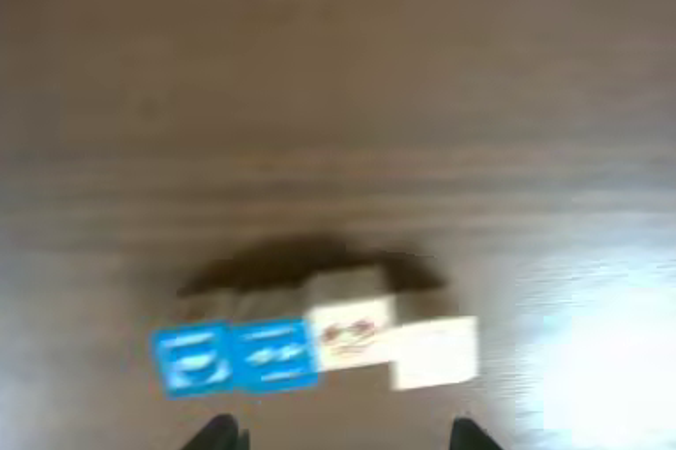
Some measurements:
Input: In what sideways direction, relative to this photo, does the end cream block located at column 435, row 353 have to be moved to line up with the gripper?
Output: left
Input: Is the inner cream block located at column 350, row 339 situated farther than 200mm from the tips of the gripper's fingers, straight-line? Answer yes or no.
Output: no
